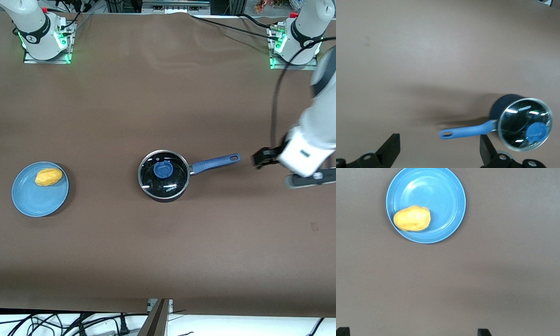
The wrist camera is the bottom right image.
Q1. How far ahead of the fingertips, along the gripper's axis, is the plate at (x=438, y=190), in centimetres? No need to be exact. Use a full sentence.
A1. Moving straight along its axis, the tool tip reaches the level of the plate at (x=438, y=190) after 41 cm.

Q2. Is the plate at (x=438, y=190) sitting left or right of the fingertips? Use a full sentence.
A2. With respect to the fingers, the plate at (x=438, y=190) is located on the right.

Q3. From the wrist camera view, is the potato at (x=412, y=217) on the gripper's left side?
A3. yes

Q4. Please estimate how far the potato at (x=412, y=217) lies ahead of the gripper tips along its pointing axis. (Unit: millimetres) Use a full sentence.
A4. The gripper's remaining advance to be level with the potato at (x=412, y=217) is 365 mm.

